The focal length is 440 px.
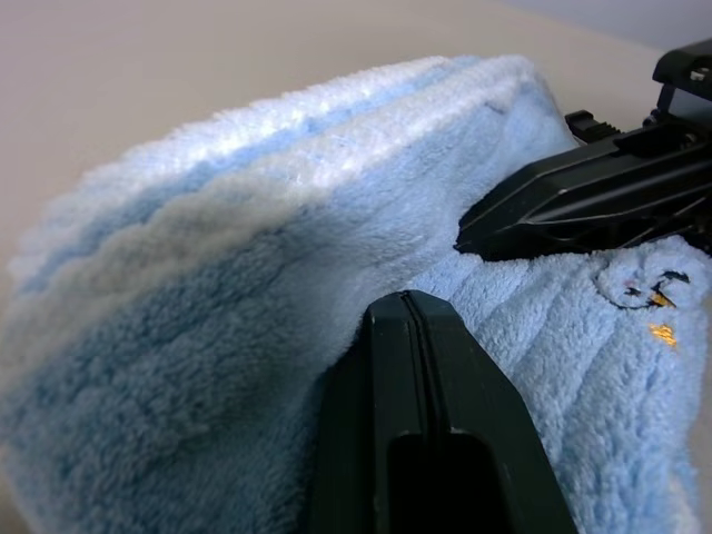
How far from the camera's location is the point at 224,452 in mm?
61

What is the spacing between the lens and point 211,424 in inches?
2.37

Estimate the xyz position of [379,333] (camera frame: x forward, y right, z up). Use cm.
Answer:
(6.9, 0.4, -1.0)

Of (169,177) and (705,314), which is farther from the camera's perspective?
(705,314)

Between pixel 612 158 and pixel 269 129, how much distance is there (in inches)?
3.71

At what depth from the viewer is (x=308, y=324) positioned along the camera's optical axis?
6.9cm

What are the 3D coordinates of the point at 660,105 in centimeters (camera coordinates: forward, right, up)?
(13.1, 9.2, 4.9)

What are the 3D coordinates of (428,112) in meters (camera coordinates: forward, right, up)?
(0.102, 0.017, 0.036)

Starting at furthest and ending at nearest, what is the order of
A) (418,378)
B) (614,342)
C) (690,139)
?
(690,139), (614,342), (418,378)

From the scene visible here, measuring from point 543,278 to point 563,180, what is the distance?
0.087 ft

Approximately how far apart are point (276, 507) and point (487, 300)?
0.064 meters

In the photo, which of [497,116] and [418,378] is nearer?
[418,378]

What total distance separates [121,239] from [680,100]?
0.148 metres

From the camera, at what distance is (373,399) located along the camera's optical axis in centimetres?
6.0

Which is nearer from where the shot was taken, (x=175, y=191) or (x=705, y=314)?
(x=175, y=191)

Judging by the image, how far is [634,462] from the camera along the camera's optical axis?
0.065 meters

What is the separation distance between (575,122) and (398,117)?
115mm

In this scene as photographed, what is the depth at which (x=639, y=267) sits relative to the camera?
0.372ft

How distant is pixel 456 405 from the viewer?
60mm

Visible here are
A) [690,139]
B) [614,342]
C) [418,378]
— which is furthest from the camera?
[690,139]

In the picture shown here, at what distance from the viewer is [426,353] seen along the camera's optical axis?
6.8 centimetres

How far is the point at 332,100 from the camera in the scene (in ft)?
0.313

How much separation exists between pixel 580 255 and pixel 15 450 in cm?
12.4
